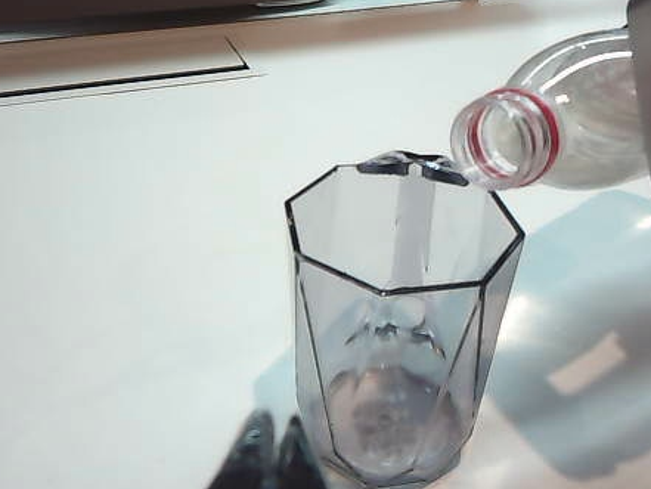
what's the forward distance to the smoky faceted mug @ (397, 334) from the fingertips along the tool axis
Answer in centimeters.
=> Approx. 9.4 centimeters
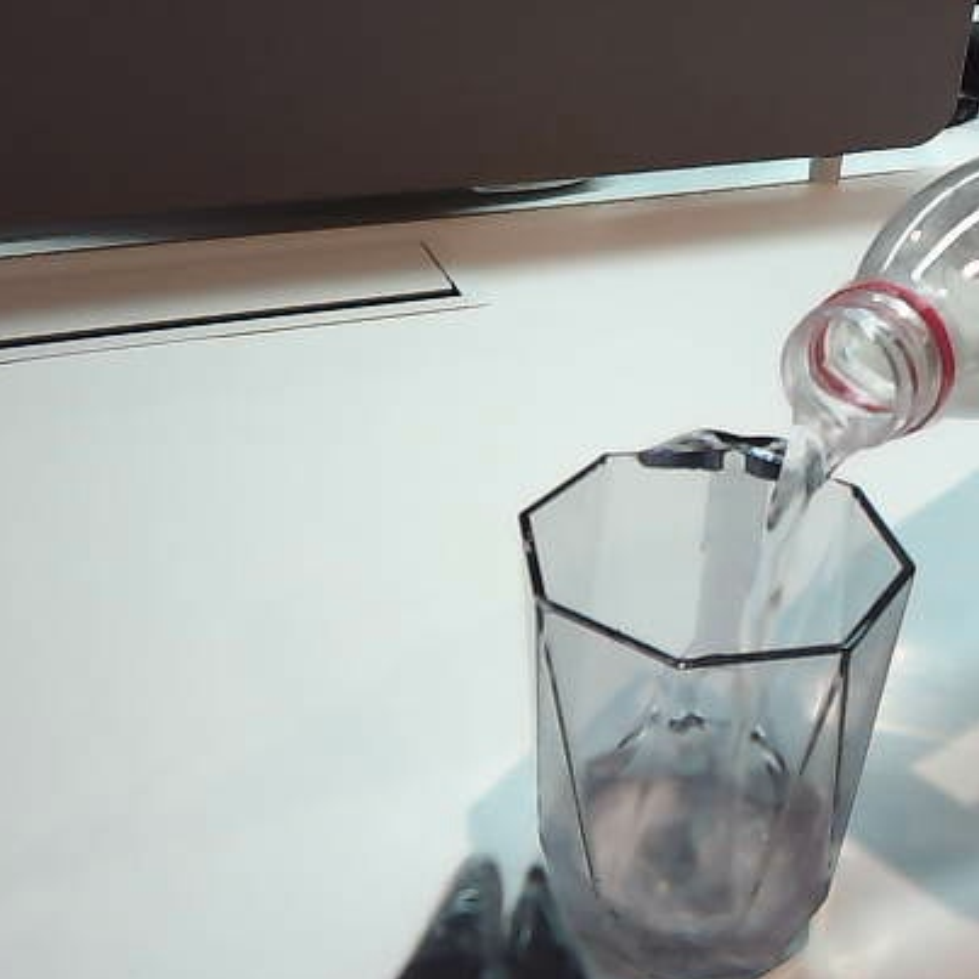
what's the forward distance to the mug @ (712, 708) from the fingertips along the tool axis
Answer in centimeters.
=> Approx. 9.2 centimeters
